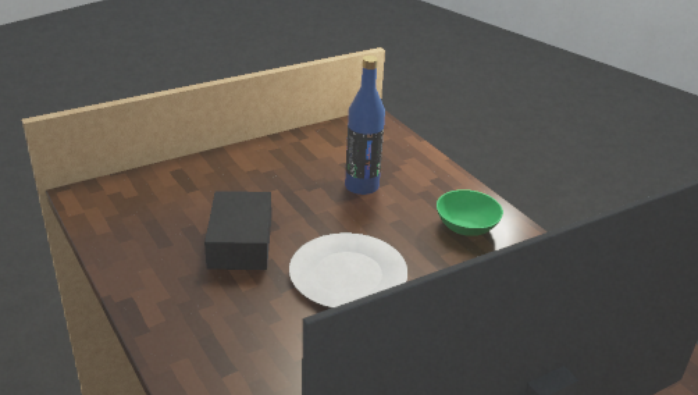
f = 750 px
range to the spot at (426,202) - 1.62 m
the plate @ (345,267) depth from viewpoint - 1.42 m
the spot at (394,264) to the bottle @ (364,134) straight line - 0.29 m
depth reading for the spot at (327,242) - 1.47 m
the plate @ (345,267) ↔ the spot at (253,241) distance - 0.18 m
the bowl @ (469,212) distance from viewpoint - 1.58 m
